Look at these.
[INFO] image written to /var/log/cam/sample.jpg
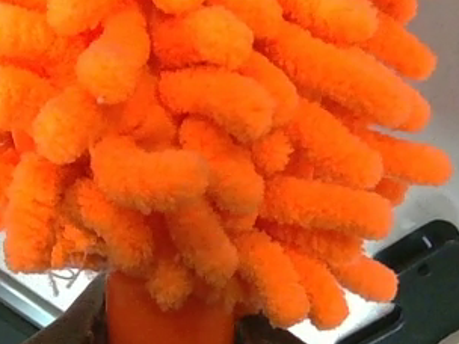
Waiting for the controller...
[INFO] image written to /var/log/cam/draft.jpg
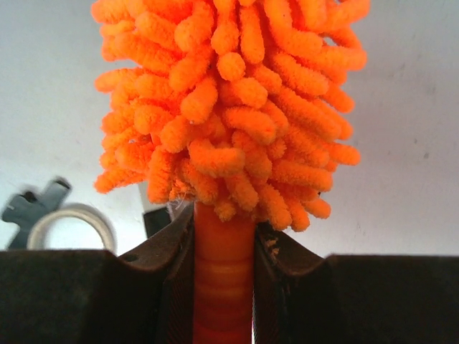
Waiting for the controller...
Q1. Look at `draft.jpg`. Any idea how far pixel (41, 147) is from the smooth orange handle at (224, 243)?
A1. I'd say 31.7 centimetres.

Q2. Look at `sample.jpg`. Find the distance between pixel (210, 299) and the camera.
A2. Roughly 10.2 centimetres.

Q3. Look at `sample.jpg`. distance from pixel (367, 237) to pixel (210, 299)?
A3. Best guess: 2.9 centimetres.

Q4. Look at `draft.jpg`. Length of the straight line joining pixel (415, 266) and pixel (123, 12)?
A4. About 10.0 centimetres apart.

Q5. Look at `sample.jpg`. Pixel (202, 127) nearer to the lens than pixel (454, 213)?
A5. yes

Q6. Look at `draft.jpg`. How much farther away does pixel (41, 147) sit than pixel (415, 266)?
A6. Pixel (41, 147) is 29.5 centimetres farther back.

